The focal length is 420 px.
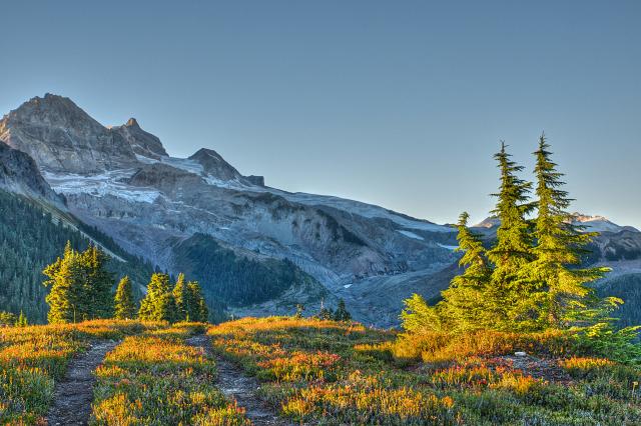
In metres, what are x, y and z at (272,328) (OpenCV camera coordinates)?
(-2.51, 6.09, 22.28)

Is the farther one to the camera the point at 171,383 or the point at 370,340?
the point at 370,340

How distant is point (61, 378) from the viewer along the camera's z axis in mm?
11703

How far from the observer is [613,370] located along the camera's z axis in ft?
34.1

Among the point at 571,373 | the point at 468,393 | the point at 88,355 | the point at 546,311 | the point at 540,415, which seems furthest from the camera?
the point at 546,311

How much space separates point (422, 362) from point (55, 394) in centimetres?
1067

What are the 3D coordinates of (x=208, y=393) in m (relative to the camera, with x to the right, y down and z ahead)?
(-2.45, 3.96, 9.27)

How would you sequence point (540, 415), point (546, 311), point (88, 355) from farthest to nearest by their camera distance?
point (546, 311) → point (88, 355) → point (540, 415)

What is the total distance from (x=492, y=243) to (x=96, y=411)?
1838 cm

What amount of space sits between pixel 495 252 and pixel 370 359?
10047 mm

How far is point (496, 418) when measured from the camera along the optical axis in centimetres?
775

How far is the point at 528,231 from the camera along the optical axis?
21.2 metres

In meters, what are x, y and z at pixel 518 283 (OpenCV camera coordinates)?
(9.22, 3.29, 19.72)

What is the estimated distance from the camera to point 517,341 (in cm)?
1382

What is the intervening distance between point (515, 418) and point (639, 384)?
441 cm

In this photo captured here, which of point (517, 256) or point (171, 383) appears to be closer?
point (171, 383)

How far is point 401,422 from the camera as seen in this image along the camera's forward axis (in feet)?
24.1

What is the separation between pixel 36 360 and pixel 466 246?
19.7m

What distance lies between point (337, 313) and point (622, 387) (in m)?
66.3

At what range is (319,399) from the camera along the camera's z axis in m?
8.65

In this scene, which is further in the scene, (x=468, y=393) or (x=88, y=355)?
(x=88, y=355)

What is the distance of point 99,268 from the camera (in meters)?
49.1

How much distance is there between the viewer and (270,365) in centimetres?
1274
